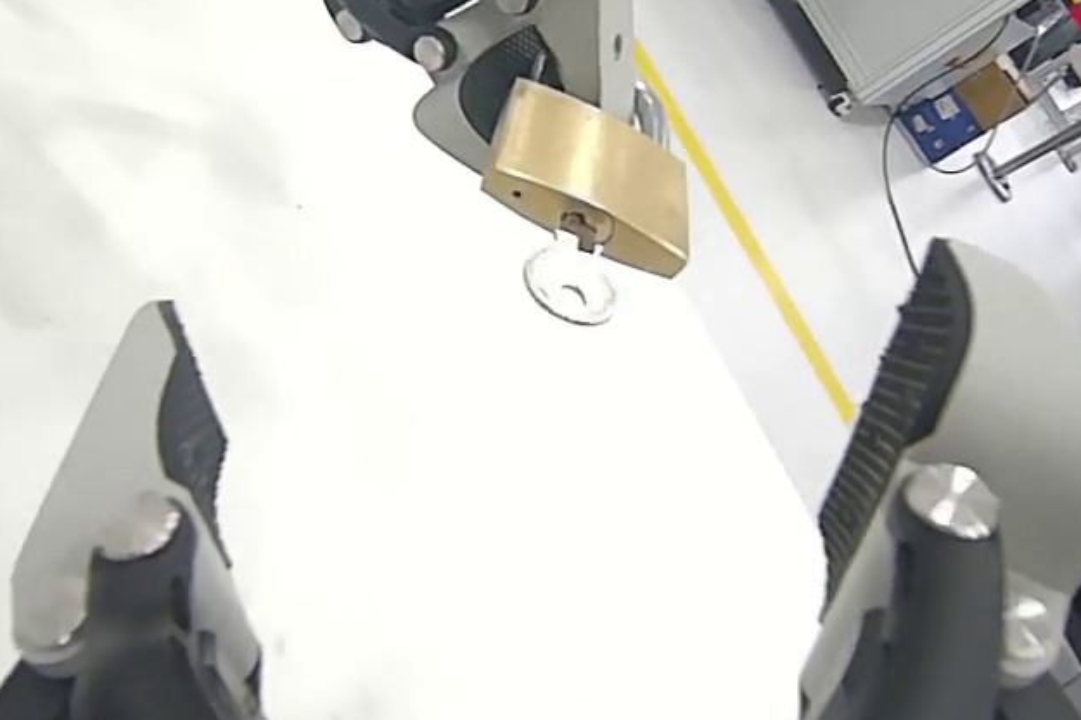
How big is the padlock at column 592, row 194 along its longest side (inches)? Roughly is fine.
2in

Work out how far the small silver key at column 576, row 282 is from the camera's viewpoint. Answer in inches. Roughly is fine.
19in

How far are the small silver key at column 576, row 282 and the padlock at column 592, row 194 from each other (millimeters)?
312mm

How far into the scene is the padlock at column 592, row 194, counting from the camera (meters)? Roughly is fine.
0.17m

